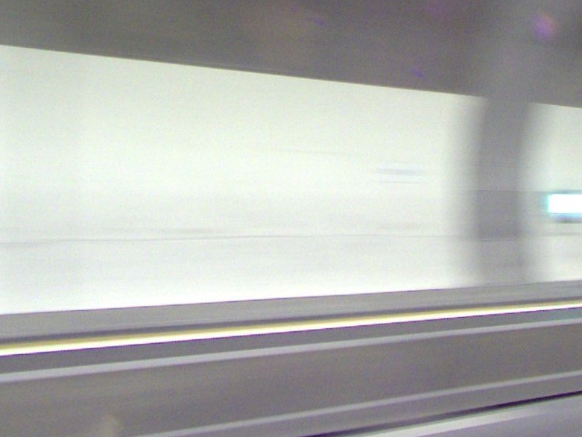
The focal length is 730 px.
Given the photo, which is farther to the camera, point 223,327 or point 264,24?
point 264,24

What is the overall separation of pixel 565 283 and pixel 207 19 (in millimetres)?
7068

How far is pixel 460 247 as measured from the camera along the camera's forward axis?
11.5 m

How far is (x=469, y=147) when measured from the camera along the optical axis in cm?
1166

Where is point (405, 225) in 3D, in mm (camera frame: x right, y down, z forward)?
(1782, 105, 11188)

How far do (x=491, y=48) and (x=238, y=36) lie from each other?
4165 millimetres

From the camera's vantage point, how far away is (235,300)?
971 centimetres

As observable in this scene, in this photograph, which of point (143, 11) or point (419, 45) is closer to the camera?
point (143, 11)

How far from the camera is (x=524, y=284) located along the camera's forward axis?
11487 mm

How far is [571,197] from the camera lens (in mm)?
12628

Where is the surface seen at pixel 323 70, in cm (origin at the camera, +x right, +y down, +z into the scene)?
(48, -198, 1022)

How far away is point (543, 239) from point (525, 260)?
1.85 feet

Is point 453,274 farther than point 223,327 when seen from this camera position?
Yes

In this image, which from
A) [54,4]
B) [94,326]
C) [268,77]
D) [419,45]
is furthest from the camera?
[419,45]

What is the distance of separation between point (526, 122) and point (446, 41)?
2356 mm

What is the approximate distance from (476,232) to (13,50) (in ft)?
23.8

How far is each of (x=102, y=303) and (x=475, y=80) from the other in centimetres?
641

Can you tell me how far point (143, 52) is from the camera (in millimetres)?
9238

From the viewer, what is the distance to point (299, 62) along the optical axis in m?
10.1

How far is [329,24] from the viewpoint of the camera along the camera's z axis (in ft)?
32.8

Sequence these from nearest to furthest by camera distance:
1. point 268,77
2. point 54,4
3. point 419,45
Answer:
point 54,4
point 268,77
point 419,45

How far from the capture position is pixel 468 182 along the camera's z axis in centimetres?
1174

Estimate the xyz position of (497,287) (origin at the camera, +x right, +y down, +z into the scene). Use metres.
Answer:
(3.23, 1.04, 11.21)
